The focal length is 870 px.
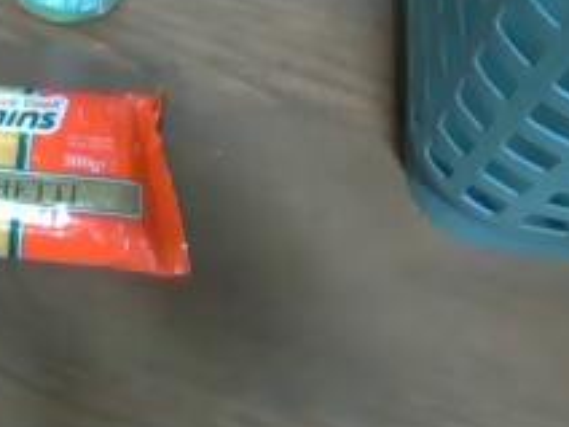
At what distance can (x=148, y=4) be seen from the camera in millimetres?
468

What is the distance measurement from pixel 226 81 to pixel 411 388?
176 mm

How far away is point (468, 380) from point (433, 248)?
0.06m

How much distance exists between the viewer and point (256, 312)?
40.2cm

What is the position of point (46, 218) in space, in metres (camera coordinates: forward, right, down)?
(0.366, -0.103, 0.002)

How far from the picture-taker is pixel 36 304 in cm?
37.6

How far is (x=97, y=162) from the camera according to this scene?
379 mm

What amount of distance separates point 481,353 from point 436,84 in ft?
0.41

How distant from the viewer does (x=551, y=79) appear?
31.9 centimetres

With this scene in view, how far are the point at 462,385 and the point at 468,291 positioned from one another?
4.7cm

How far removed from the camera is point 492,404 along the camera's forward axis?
1.350ft

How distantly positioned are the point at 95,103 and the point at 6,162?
2.02 inches

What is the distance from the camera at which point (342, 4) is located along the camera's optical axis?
50.0cm

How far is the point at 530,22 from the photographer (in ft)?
1.02

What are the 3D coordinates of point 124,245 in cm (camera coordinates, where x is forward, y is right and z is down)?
(37.6, -7.0, 1.4)

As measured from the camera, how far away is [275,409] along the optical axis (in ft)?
1.26

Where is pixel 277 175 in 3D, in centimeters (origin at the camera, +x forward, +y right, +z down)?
(43.8, -0.6, -1.9)
